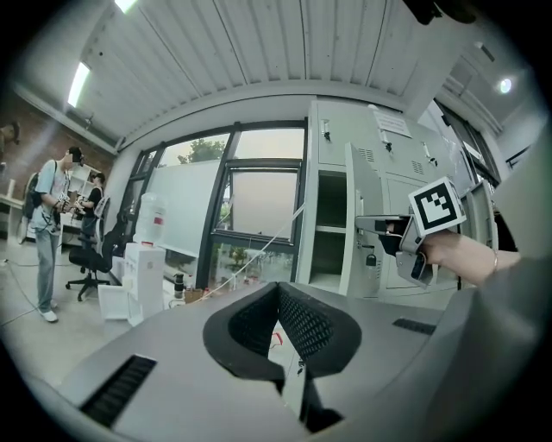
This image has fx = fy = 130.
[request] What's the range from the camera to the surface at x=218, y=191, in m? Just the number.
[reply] 1.393
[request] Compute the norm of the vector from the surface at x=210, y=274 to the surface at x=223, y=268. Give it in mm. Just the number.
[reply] 180
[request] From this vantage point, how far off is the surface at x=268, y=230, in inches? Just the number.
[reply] 53.4
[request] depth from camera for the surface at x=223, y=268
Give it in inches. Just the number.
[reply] 53.4
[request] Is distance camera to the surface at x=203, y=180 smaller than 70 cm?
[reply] no
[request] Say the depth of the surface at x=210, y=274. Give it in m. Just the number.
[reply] 1.341
